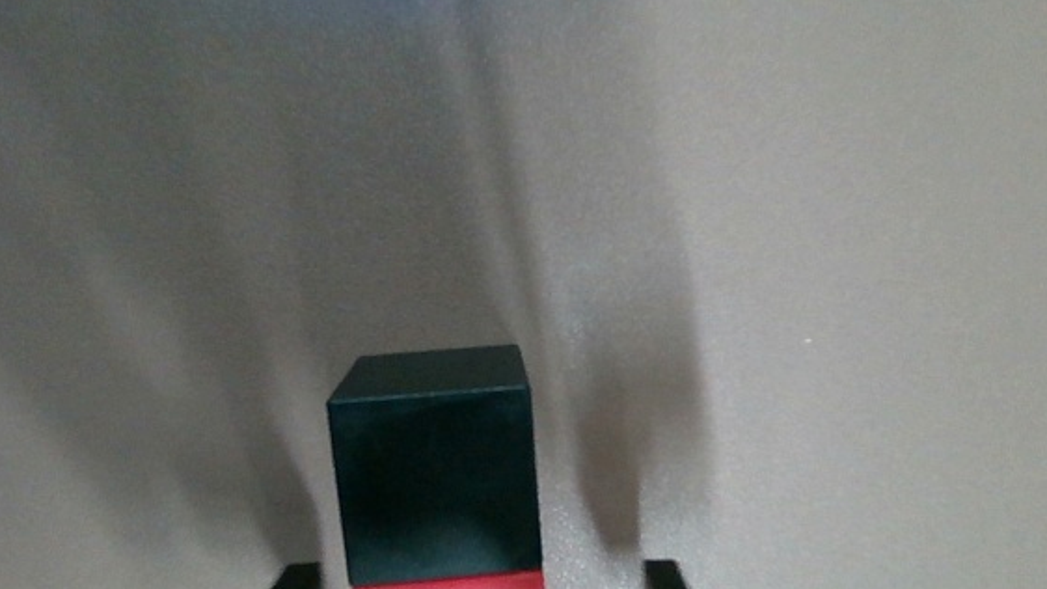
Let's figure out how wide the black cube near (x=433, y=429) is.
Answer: The black cube near (x=433, y=429) is roughly 3.2 centimetres across.
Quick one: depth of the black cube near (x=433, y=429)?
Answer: The distance between the lens and the black cube near (x=433, y=429) is 11.7 centimetres.
